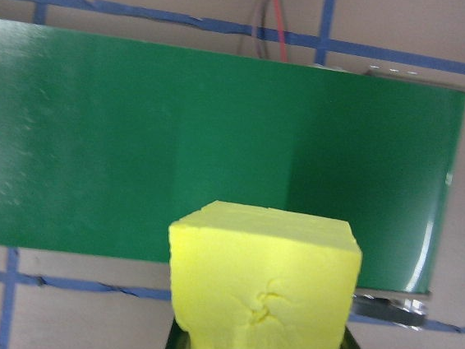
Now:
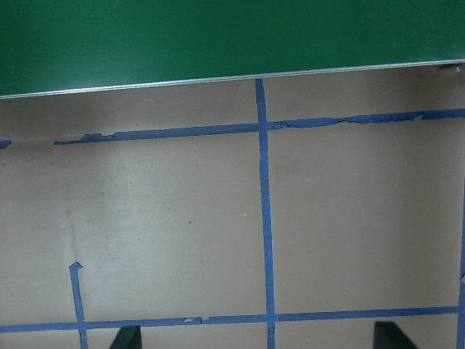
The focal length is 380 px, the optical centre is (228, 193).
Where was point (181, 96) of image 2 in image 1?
out of view
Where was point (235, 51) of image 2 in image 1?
out of view
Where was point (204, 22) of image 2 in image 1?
out of view
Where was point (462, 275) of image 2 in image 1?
out of view
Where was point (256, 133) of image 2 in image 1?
[0, 285]
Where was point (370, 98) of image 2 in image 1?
[154, 268]
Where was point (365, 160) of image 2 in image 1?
[138, 342]
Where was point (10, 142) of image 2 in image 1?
out of view
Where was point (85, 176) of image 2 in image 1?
out of view
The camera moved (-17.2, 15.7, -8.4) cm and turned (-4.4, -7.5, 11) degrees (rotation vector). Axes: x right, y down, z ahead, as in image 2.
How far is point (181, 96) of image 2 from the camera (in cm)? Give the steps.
Match in image 1: out of view, so can't triangulate
Depth by eye: about 44.3 cm
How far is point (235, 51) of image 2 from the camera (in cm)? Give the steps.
Match in image 1: out of view, so can't triangulate
Depth by eye: about 36.6 cm
